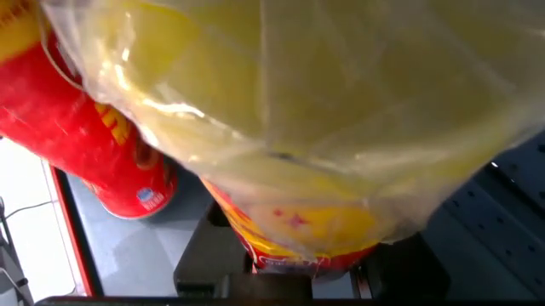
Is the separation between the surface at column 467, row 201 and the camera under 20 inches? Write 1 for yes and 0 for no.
1
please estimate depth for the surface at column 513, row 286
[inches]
9.1 inches.
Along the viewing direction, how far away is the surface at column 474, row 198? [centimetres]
23.4 centimetres.
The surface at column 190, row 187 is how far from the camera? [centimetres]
27.0 centimetres.
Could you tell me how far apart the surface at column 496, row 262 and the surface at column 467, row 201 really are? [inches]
2.3 inches.
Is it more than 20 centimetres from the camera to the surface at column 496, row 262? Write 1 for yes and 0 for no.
1
